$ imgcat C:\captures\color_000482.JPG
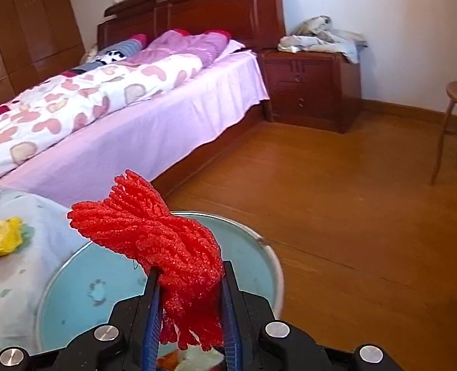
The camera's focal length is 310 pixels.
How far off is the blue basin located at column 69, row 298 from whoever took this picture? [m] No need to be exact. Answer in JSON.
{"value_m": 0.3}

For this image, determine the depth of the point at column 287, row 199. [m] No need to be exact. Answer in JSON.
{"value_m": 1.3}

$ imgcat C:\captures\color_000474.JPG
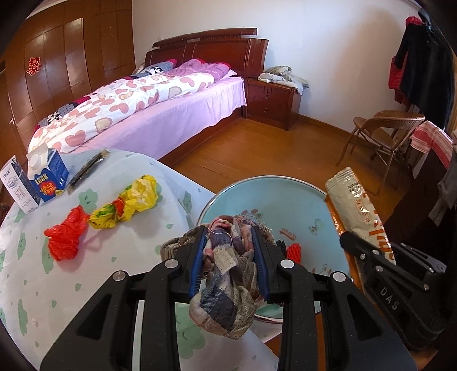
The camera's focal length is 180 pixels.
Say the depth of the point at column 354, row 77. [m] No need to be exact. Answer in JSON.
{"value_m": 1.2}

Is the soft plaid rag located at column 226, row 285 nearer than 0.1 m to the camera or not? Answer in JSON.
{"value": true}

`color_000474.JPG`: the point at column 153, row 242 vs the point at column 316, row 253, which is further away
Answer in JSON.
{"value": "point at column 316, row 253"}

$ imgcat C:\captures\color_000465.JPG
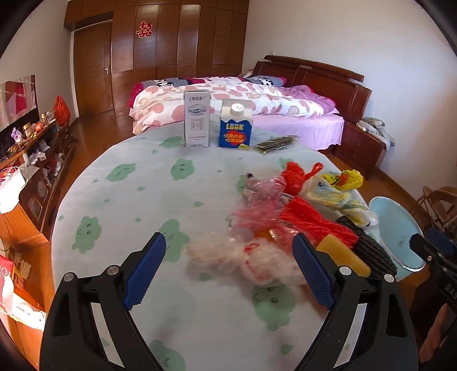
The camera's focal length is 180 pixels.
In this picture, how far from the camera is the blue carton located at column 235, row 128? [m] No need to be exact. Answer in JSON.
{"value_m": 0.4}

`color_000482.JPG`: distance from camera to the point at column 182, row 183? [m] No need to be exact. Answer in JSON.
{"value_m": 1.5}

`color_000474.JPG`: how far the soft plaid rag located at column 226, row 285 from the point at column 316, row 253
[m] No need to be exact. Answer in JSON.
{"value_m": 0.3}

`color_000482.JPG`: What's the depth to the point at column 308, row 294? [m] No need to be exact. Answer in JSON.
{"value_m": 0.9}

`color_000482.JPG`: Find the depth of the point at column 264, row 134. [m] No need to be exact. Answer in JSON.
{"value_m": 1.9}

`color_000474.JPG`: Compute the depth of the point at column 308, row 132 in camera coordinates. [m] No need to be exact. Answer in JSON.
{"value_m": 1.7}

